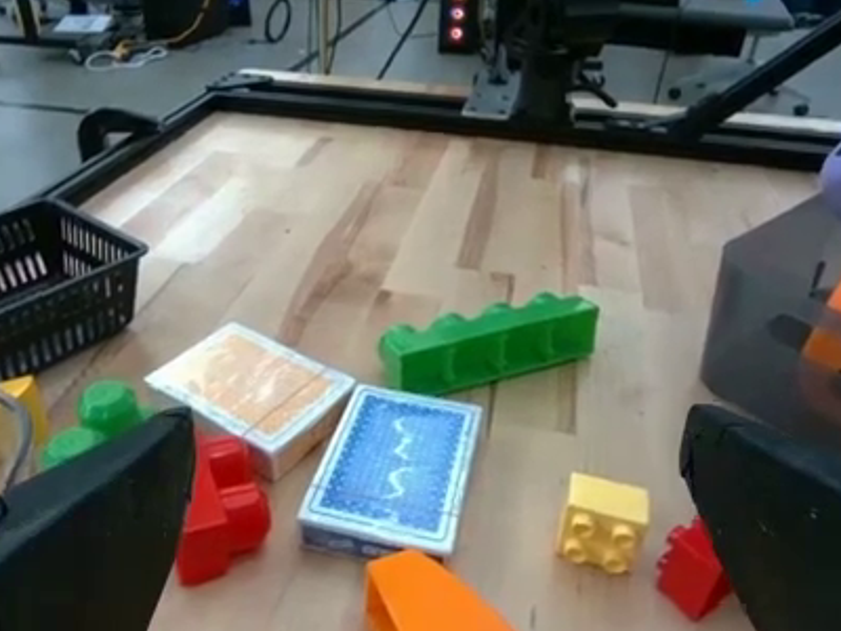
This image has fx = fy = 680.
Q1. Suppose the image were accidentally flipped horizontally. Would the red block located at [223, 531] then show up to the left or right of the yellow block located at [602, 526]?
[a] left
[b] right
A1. b

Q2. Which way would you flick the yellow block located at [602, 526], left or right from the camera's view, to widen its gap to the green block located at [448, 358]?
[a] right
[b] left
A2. a

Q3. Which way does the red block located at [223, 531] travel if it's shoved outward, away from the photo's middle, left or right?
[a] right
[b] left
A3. b

